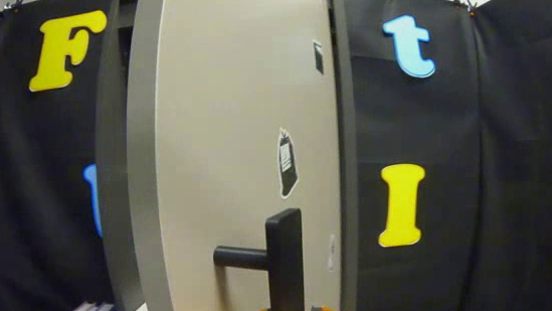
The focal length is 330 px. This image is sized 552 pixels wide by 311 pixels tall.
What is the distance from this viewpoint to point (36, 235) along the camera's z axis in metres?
0.83

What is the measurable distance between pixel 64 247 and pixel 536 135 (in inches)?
61.45

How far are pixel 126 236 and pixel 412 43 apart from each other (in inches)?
44.54

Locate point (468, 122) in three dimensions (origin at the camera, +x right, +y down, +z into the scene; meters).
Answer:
(0.726, -0.154, 1.100)

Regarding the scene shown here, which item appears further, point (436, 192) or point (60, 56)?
point (436, 192)

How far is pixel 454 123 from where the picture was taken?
3.583ft

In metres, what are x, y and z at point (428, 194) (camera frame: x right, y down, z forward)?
(0.540, 0.156, 1.074)

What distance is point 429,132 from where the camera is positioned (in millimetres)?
1076

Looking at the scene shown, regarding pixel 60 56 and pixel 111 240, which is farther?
pixel 60 56

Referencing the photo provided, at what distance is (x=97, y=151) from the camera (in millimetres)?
469

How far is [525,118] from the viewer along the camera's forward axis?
0.88 metres

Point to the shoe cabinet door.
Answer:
(233,128)

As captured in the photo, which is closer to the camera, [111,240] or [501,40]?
[111,240]

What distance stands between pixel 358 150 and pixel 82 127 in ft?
2.83

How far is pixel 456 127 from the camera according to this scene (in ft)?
3.59

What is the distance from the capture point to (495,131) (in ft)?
3.42

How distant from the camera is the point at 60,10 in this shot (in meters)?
0.86

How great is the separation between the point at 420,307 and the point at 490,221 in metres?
0.47
